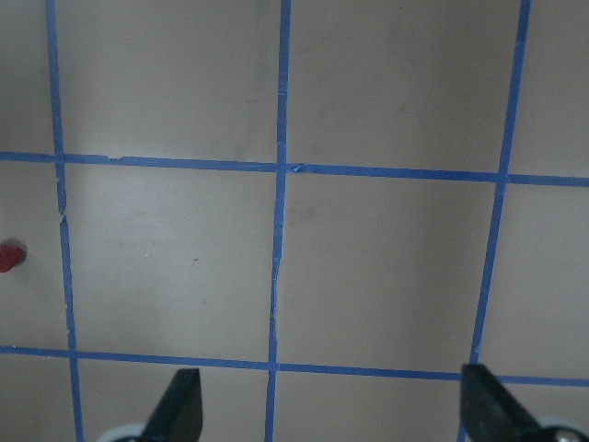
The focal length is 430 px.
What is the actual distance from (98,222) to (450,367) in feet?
1.45

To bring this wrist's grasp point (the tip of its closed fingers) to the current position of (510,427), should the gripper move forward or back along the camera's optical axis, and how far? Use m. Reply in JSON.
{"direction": "back", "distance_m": 0.049}

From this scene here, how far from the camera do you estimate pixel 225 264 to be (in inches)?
19.28

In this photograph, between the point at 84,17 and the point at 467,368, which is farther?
the point at 84,17

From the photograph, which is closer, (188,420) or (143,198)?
(188,420)

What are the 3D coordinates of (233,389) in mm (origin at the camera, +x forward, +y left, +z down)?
(523, 76, 204)

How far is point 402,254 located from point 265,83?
9.40 inches

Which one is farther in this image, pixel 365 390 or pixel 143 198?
pixel 365 390

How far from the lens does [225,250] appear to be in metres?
0.49

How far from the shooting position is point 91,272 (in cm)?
49.6

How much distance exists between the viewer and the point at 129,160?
18.40 inches

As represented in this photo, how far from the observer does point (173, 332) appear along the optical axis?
1.672 ft

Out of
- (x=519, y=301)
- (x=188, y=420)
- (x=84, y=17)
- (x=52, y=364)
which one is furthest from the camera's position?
(x=52, y=364)

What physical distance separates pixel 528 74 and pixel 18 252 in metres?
0.59

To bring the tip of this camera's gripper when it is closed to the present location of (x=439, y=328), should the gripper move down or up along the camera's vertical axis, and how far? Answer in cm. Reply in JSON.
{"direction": "down", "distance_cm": 6.6}

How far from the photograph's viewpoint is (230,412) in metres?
0.53

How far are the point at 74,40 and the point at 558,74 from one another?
50.0cm

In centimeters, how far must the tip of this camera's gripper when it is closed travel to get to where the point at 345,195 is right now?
32.3

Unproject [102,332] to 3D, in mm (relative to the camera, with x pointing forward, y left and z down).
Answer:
(512, 232, 133)

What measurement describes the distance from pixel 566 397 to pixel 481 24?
0.44 meters

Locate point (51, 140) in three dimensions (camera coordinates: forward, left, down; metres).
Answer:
(0.465, 0.266, -0.090)

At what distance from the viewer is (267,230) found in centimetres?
47.9

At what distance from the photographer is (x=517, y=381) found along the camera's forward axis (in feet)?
1.67

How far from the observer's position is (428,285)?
0.49 meters

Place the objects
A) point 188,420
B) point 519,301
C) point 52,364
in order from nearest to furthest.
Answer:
point 188,420 < point 519,301 < point 52,364

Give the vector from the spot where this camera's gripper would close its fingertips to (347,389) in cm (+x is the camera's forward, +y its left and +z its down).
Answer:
(35.8, -5.1, 14.4)

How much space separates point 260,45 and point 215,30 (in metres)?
0.05
